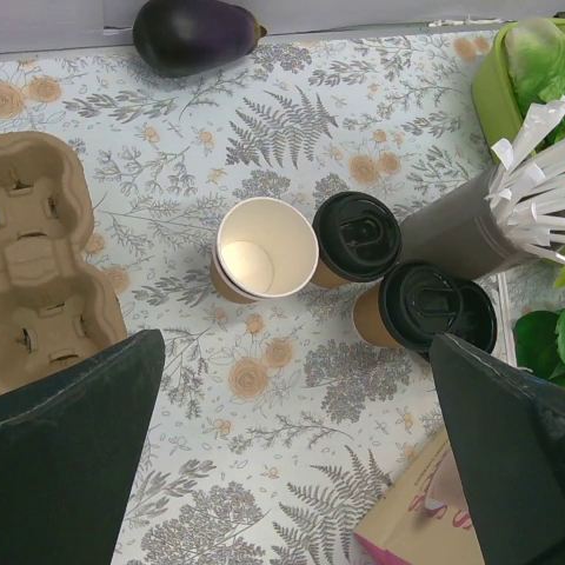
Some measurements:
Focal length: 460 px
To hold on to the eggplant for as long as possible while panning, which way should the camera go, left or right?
left
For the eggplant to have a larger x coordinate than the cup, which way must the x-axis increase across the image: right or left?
left
